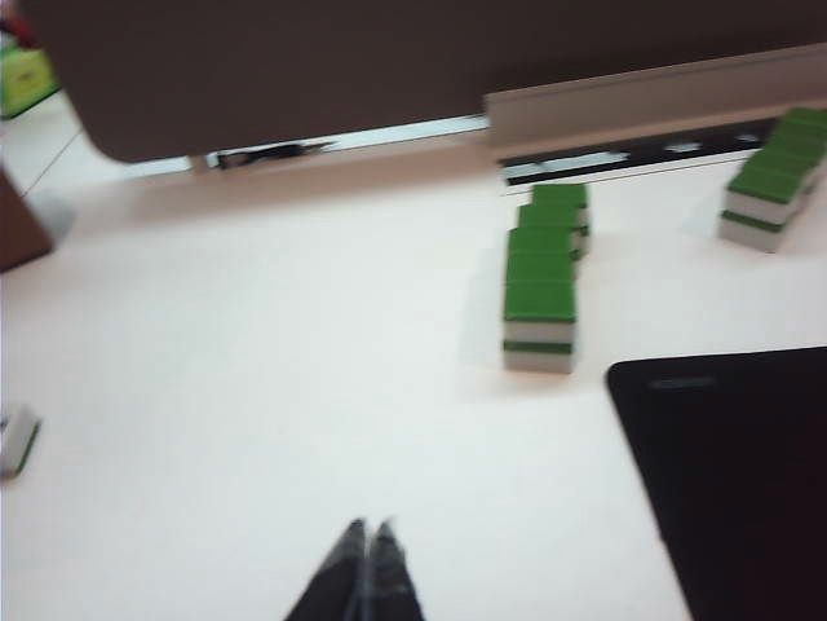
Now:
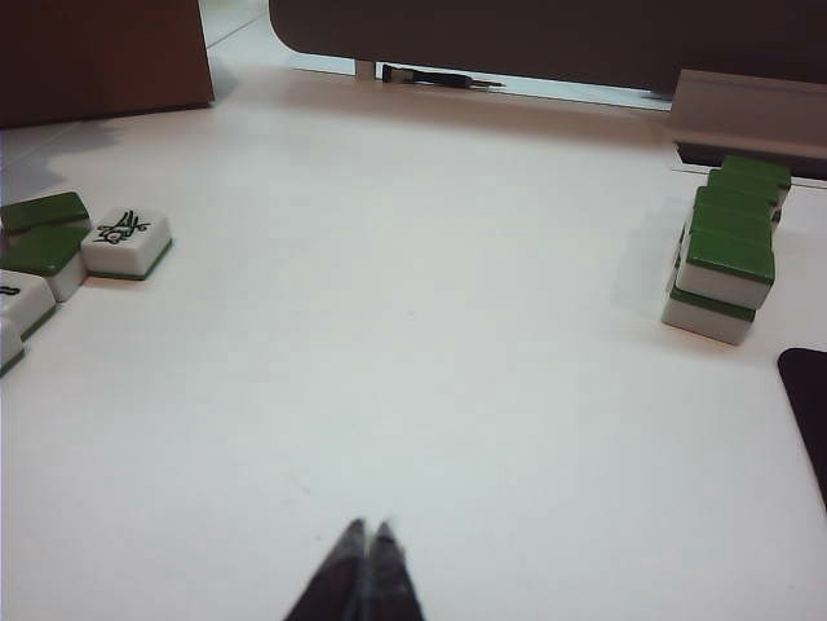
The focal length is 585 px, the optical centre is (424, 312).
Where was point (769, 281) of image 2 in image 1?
[575, 319]
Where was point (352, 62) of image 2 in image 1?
[183, 159]
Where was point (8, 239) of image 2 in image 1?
out of view
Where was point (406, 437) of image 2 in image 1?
[292, 572]
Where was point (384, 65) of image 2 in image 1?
[215, 154]
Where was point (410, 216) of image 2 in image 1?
[267, 322]
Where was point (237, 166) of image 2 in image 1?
[89, 315]
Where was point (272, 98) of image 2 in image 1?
[112, 222]
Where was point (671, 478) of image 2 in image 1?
[525, 531]
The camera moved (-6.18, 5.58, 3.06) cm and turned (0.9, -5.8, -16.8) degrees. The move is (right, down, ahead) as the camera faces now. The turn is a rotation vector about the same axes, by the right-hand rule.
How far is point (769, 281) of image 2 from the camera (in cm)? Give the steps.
In image 1: (575, 319)
Lens distortion: small
Corrected for the turn = (575, 319) rotated by (-0.9, 5.8, 16.8) degrees = (629, 382)
Parallax in x = 629 - 769 = -140 px
Pixels from centre = 629 - 424 = 205 px
Depth = (focal length * move right - pixels from centre * move ahead) / parallax = (585 * (-6.18) - 205 * 3.06) / (-140) = (-3615.3 - 627.3) / (-140) = -4242.6 / (-140) = 30.3 cm
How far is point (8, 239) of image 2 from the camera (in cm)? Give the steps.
In image 1: out of view, so can't triangulate
Depth ~ 34.5 cm
